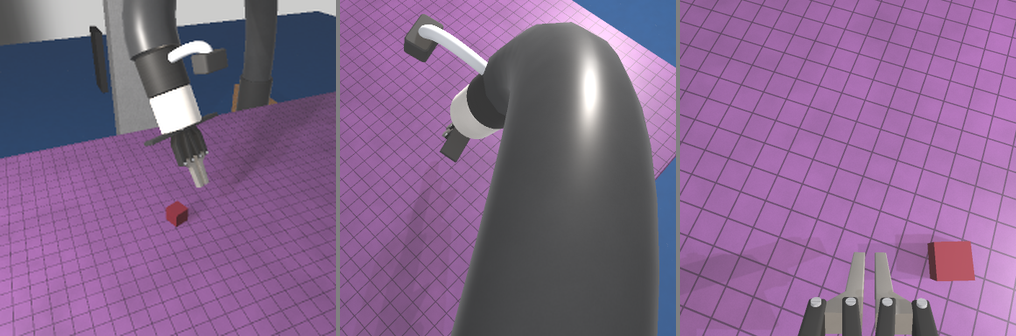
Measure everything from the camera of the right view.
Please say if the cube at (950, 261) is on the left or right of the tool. Should be right.
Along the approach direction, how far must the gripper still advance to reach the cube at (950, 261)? 14 mm from the fingertips.
